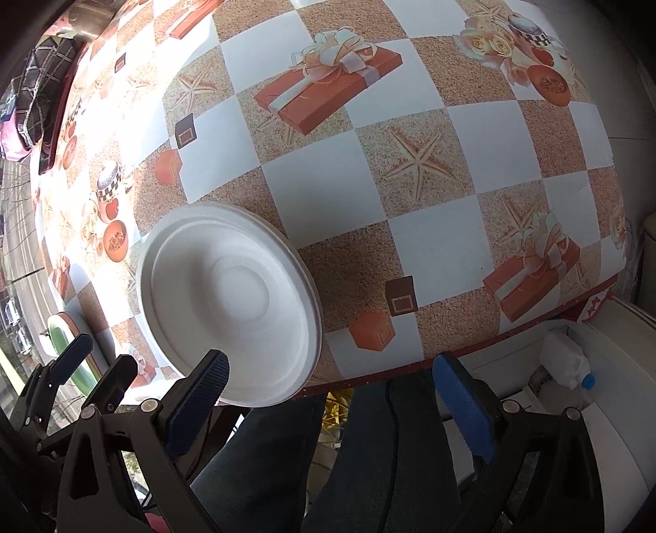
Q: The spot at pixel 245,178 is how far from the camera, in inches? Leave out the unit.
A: 5.8
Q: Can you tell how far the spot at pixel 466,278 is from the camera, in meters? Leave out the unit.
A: 0.153
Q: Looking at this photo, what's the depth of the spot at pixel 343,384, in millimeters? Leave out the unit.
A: 189
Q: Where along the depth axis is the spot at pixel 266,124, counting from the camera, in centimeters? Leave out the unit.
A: 13.6
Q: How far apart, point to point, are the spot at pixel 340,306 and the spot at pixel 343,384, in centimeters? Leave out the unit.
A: 6.9
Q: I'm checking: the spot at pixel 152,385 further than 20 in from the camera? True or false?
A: False
